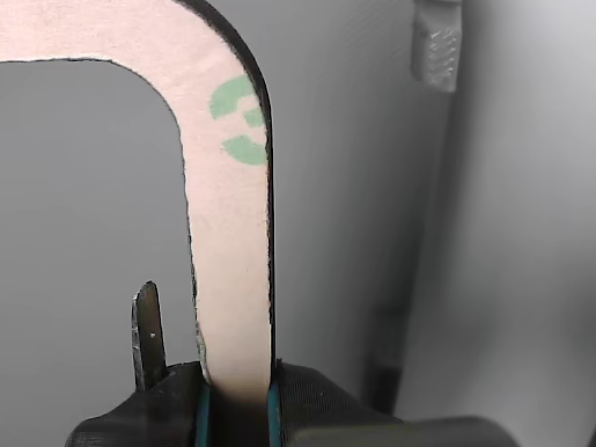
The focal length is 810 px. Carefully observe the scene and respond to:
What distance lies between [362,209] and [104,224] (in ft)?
0.218

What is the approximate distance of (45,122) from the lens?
0.618 ft

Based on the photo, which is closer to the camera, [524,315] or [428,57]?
[428,57]

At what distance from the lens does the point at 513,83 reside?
21.0 centimetres

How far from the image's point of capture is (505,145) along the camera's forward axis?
220 mm

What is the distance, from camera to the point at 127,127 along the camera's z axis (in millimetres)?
185

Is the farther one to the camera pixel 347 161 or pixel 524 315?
pixel 524 315

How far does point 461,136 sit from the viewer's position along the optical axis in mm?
221

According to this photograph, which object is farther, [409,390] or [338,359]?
[409,390]

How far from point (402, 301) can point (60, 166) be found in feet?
0.300

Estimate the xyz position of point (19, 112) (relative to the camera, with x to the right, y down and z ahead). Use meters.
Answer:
(-0.070, -0.028, 0.188)

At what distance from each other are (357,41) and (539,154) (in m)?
0.081

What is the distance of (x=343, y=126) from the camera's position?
0.174m

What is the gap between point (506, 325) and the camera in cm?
25.0

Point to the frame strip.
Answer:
(234, 231)

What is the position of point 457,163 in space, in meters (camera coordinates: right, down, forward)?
(0.046, -0.017, 0.226)

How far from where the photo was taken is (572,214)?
0.742ft
